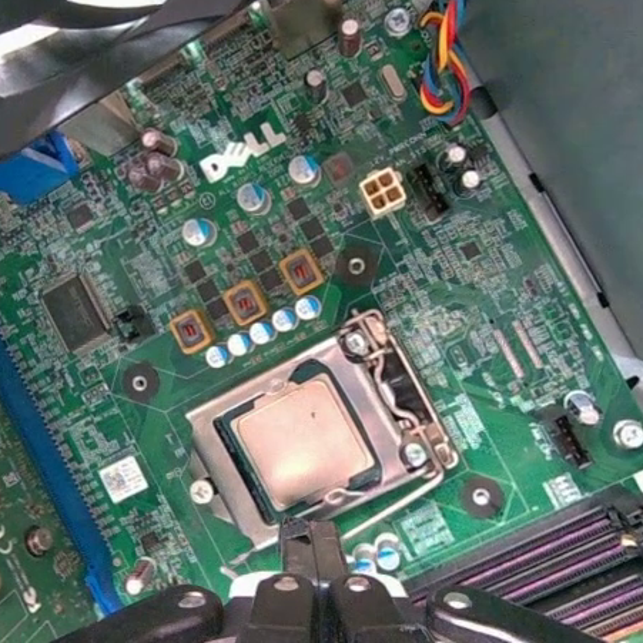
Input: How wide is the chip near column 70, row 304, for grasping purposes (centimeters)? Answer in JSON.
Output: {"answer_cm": 1.5}
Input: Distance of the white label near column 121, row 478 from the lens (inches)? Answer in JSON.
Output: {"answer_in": 7.0}
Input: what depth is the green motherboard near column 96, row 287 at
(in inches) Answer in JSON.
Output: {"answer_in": 7.0}
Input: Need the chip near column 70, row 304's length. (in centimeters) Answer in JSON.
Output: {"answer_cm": 2.2}
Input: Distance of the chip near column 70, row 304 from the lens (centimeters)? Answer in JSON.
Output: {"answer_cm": 17.6}
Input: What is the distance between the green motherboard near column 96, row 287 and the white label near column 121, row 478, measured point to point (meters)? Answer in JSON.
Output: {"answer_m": 0.061}
